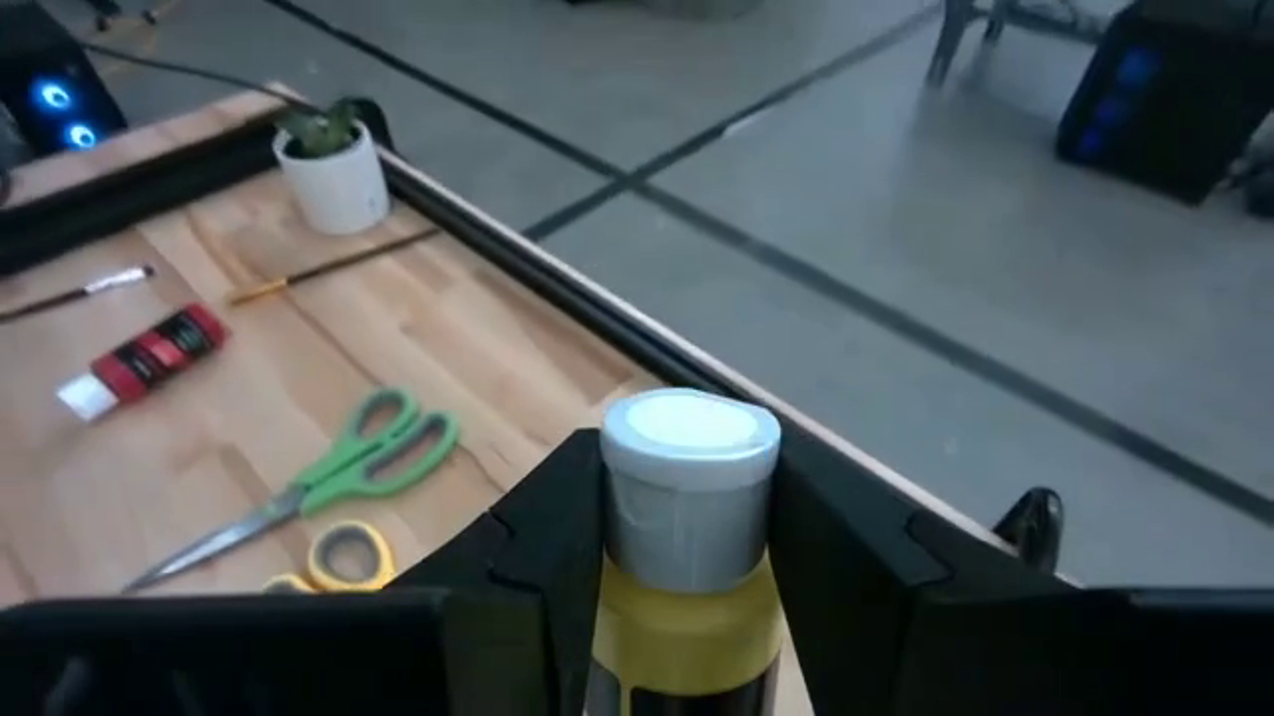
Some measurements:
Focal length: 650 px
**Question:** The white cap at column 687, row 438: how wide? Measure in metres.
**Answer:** 0.023 metres

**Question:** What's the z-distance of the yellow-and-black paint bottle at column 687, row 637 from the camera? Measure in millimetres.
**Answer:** 92 millimetres

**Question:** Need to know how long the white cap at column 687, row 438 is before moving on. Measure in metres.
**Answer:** 0.032 metres

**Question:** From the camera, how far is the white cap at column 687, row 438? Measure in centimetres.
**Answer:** 9.4 centimetres

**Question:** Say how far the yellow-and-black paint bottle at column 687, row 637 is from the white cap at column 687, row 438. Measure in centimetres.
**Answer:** 2.8 centimetres

